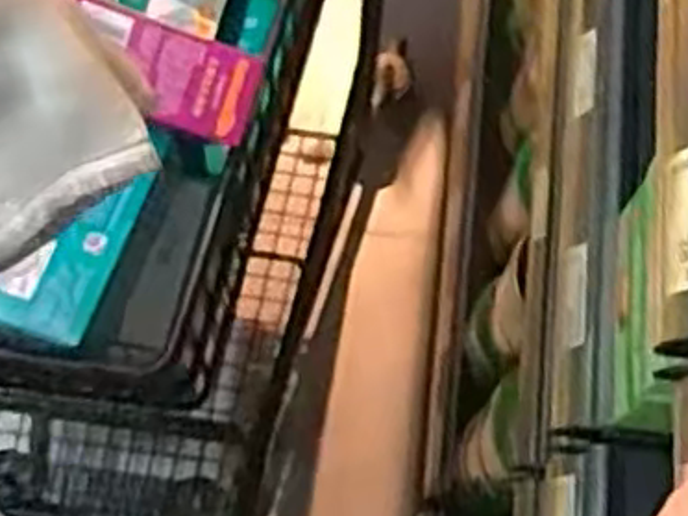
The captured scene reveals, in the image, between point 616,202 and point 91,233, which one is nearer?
point 91,233

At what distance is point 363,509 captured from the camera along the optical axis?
148.0 centimetres

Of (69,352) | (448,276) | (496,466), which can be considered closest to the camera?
(69,352)

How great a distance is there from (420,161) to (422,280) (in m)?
0.191

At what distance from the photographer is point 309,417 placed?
161.1 centimetres

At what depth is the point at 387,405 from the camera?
1.528 m

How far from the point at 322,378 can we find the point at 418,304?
19.3 cm

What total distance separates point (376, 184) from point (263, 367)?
506mm

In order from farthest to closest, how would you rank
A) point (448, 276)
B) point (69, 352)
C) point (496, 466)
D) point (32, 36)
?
point (448, 276) → point (496, 466) → point (69, 352) → point (32, 36)

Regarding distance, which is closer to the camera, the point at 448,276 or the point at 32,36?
the point at 32,36

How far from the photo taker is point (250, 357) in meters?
1.270

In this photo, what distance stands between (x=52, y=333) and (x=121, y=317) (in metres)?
0.057

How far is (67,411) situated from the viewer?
51.76 inches

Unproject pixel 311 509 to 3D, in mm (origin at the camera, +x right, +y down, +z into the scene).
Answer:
(-41, 324, 1521)

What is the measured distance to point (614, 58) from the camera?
2.639ft

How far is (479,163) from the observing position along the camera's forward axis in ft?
4.810

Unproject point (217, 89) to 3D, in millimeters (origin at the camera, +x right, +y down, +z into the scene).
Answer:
(-64, -86, 575)

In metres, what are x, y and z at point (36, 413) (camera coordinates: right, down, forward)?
(-0.342, 0.170, 1.310)

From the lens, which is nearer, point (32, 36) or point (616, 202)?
point (32, 36)

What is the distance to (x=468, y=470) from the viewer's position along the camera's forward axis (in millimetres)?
1271

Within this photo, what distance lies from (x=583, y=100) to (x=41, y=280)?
42.4cm

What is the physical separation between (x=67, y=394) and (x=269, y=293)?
24.9 centimetres

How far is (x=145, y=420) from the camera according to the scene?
51.94 inches
